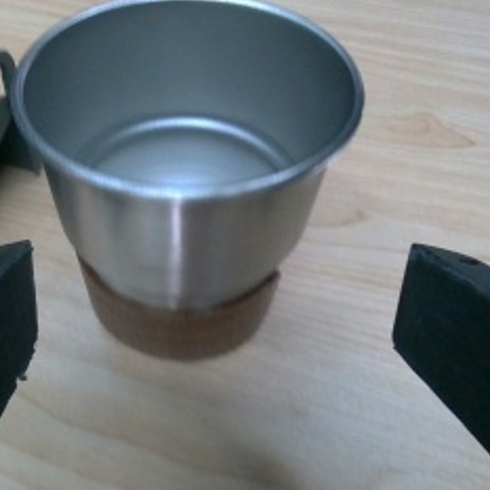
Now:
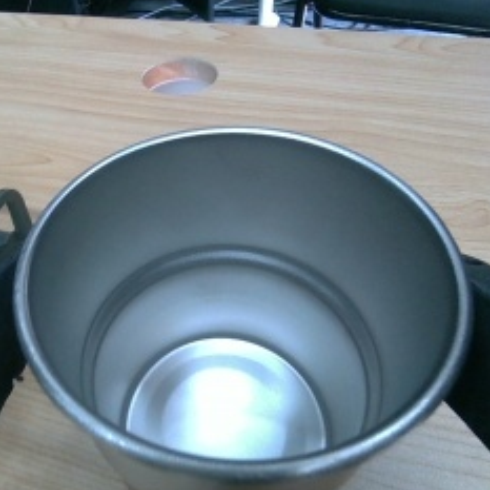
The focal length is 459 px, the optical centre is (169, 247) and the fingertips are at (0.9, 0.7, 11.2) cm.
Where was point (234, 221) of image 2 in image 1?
[197, 82]
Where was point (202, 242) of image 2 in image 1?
[170, 109]
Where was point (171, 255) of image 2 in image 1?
[144, 118]
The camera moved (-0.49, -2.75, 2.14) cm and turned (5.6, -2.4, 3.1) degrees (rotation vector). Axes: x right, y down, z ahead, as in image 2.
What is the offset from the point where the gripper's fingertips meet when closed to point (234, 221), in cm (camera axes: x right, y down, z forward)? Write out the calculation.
Same point in image 1: (197, 82)
Lens distortion: small
Without the rotation = (197, 82) rotated by (-5.6, 2.4, -3.1) degrees = (208, 129)
Disparity in y = 129 − 221 = -92 px
Pixels from centre = 129 − 247 = -118 px
Depth = (focal length × move down − pixels from centre × move ahead) ÷ disparity = (459 × (-2.75) − (-118) × 2.14) ÷ (-92) = (-1262.25 − (-252.52)) ÷ (-92) = -1009.73 ÷ (-92) = 11.0 cm
Right of the camera = (x − centre x) × depth ÷ focal length = (234 − 169) × 11.0 ÷ 459 = 1.6 cm
Down from the camera = (y − centre y) × depth ÷ focal length = (221 − 247) × 11.0 ÷ 459 = -0.6 cm
From the fingertips = (right, down, depth) − fingertips = (1.6, -0.6, 11.0) − (0.9, 0.7, 11.2) = (0.7, -1.3, -0.2) cm
Is that point where the fingertips would close? maybe
